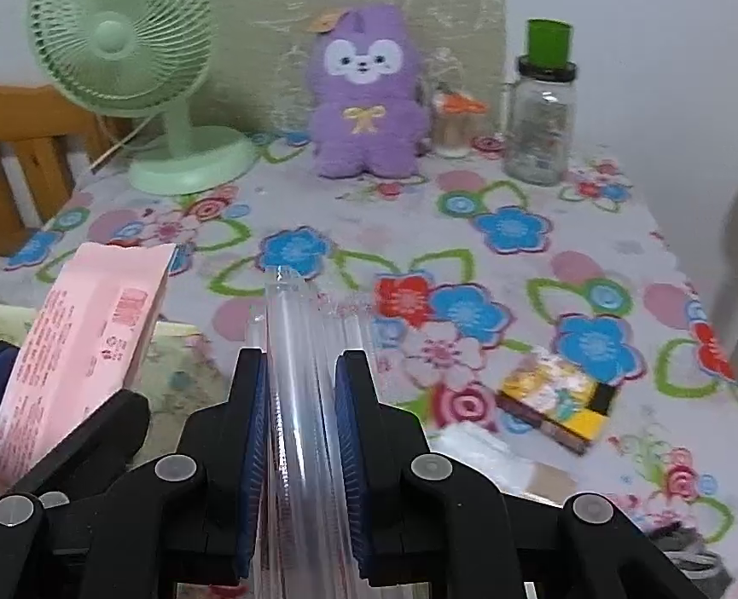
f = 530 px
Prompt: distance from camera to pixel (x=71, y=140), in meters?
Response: 0.745 meters

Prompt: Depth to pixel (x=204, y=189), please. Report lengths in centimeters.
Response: 60.1 centimeters

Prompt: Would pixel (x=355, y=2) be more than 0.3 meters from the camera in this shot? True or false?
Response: True

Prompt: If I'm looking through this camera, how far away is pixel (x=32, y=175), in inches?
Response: 30.2 inches

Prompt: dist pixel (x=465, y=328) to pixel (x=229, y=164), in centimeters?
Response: 37.1 centimeters

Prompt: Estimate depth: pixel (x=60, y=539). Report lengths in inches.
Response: 2.6 inches

